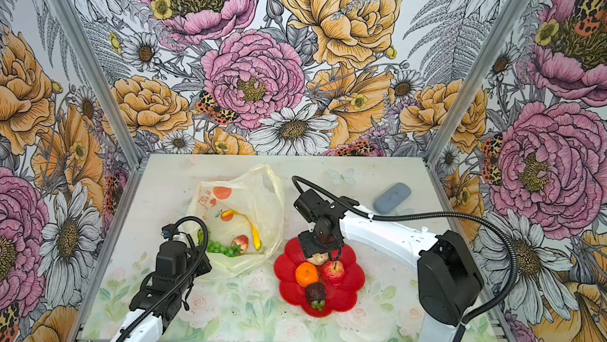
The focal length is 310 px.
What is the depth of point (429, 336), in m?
0.596
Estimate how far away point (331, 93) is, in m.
1.062
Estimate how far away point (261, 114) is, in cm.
111.9
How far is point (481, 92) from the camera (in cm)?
98.5
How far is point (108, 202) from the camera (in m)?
1.086
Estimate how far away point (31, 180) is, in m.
0.733
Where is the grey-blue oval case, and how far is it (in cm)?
(387, 201), 106.9 cm
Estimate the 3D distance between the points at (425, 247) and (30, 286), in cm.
86.1
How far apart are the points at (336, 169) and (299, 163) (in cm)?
14.8
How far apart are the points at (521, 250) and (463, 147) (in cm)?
39.5
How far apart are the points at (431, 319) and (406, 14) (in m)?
0.792
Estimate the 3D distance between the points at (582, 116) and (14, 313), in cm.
131.2
